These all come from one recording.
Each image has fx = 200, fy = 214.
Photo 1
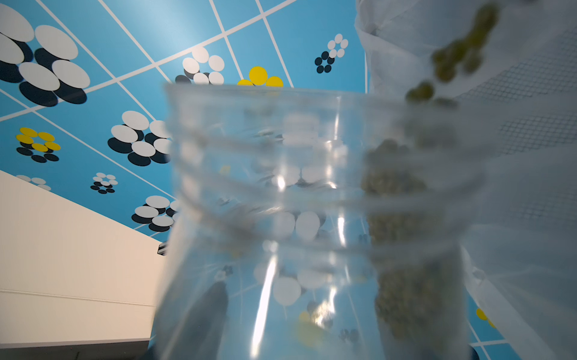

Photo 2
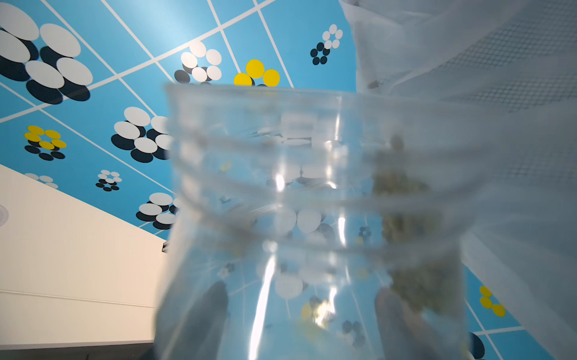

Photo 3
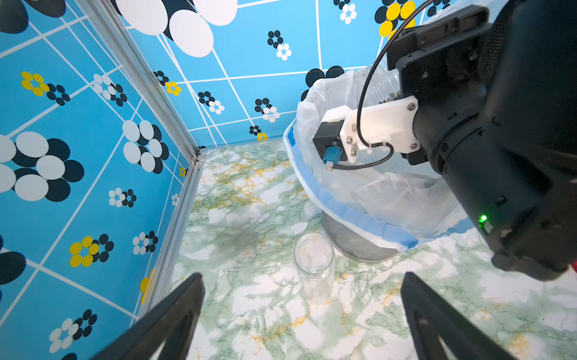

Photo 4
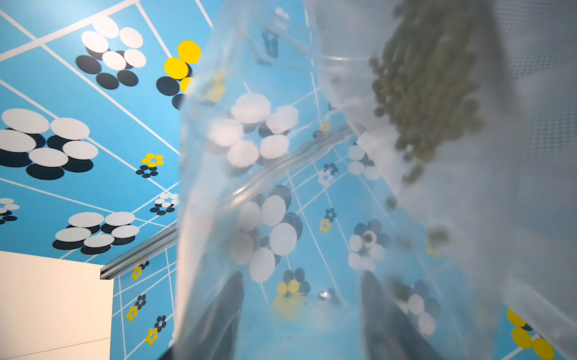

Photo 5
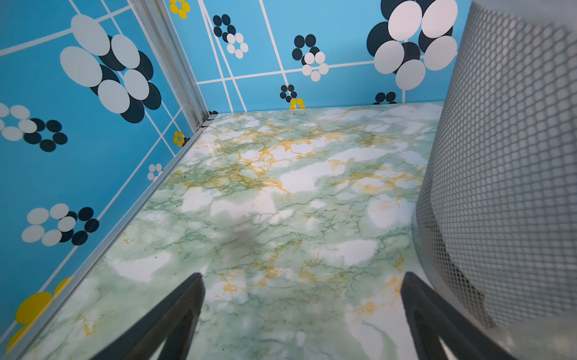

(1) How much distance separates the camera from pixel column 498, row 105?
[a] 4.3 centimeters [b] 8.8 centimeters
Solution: b
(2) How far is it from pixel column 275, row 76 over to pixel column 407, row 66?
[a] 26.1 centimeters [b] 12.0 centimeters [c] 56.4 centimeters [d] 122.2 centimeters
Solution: a
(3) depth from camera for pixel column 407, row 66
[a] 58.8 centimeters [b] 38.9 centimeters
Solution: b
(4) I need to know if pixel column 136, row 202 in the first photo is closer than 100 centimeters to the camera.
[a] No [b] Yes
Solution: b
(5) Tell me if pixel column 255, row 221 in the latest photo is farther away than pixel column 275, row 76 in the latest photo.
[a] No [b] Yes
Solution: a
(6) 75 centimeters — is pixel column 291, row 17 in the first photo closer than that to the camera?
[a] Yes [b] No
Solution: a
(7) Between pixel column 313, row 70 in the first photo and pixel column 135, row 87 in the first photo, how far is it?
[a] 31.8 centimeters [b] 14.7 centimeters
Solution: a
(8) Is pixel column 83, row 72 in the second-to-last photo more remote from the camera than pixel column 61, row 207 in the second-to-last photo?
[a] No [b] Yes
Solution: a
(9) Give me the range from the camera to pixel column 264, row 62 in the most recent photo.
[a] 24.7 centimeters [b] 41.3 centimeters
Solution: b
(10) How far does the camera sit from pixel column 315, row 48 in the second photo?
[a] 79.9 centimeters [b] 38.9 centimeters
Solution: b
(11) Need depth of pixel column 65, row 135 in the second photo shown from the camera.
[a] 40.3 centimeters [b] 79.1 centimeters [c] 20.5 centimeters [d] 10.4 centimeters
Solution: a
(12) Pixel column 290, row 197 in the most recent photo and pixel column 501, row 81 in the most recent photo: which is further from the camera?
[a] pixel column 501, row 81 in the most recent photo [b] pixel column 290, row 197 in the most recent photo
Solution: b
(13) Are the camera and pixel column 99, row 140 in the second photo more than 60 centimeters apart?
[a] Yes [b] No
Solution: b
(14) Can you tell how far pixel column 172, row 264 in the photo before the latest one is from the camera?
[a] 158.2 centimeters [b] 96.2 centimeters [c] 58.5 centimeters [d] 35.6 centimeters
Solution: c
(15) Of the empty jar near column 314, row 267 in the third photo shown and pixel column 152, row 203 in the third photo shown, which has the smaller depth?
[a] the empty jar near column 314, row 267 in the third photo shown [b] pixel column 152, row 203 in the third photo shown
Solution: a
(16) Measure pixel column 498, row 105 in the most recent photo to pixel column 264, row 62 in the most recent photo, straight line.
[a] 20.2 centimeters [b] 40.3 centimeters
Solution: b
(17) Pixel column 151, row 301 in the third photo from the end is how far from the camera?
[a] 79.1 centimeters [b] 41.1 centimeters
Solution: b
